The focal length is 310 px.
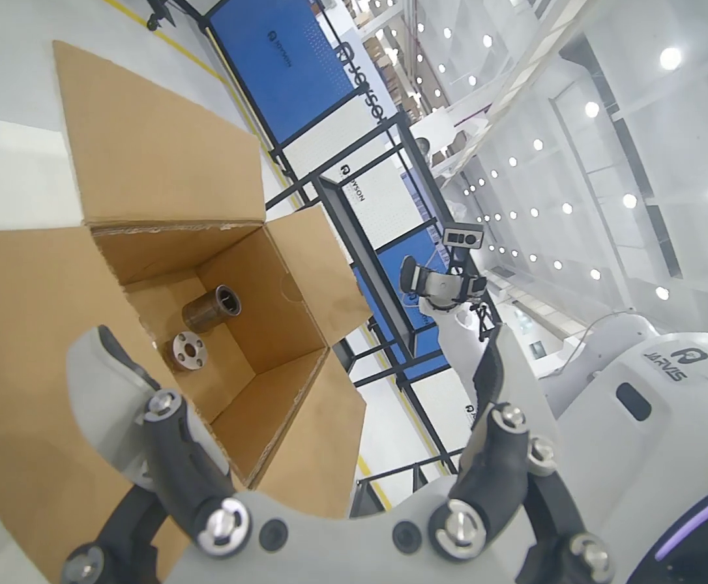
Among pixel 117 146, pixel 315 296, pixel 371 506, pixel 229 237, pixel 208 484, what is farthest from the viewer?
pixel 371 506

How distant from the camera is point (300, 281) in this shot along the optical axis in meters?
0.518

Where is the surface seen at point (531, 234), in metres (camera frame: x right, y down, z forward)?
(3.523, -1.134, 6.352)

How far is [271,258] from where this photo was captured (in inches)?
19.99

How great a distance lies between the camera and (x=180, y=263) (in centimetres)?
45.5

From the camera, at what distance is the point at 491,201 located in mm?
6469

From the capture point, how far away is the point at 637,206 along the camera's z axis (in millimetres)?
4966

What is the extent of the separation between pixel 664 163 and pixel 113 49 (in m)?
6.229

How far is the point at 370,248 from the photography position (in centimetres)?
147.3

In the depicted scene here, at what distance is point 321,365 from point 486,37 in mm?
7111

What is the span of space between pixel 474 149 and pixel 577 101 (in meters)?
1.815

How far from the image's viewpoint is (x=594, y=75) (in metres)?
4.671

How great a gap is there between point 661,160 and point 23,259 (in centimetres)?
634.9

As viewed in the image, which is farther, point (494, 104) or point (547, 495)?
point (494, 104)

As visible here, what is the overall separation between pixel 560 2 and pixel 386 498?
578.1 cm

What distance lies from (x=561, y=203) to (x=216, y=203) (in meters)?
7.172

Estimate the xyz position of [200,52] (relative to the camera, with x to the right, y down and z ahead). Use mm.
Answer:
(-1328, -2083, 2690)

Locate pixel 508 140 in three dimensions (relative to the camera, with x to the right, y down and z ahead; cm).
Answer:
(292.7, -287.6, 612.1)

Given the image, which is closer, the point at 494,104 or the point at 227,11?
the point at 227,11

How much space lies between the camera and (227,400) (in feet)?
1.514

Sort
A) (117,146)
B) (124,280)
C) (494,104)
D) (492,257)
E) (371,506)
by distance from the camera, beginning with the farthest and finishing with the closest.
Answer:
(492,257) → (494,104) → (371,506) → (124,280) → (117,146)

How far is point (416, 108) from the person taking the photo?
6.040 meters

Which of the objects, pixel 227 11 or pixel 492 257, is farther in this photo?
pixel 492 257
